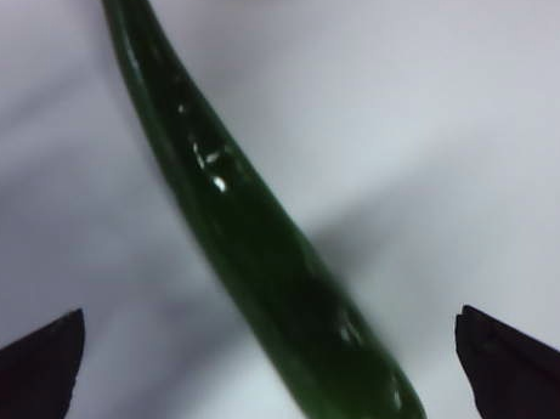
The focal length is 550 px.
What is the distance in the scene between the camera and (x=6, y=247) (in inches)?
7.11

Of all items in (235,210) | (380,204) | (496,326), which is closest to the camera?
(496,326)

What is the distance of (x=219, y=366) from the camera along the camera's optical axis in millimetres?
182

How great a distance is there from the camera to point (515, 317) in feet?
0.67

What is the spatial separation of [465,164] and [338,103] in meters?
0.05

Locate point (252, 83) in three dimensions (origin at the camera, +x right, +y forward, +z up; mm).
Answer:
(-10, 192, 44)

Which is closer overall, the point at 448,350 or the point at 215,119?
the point at 215,119

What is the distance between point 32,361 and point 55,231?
0.10m

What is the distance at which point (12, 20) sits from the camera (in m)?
0.18

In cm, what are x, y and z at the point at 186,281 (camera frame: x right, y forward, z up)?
(-3.2, 18.6, -2.4)

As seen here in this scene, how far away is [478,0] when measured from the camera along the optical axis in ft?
0.68

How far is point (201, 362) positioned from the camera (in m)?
0.18

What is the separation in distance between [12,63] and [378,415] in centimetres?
16.5

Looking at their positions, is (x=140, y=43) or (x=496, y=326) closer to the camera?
(x=496, y=326)

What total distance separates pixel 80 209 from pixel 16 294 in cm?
3.4

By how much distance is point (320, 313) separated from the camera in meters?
0.17

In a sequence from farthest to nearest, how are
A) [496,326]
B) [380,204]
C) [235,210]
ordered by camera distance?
[380,204] > [235,210] > [496,326]

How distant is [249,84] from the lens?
0.631 ft

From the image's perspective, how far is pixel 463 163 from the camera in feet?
0.67

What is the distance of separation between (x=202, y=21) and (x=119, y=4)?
1.17 inches

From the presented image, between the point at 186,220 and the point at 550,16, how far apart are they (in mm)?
157

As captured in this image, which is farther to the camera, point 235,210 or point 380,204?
point 380,204

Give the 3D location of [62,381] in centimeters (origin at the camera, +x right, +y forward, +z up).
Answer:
(-4.0, 10.1, -3.2)
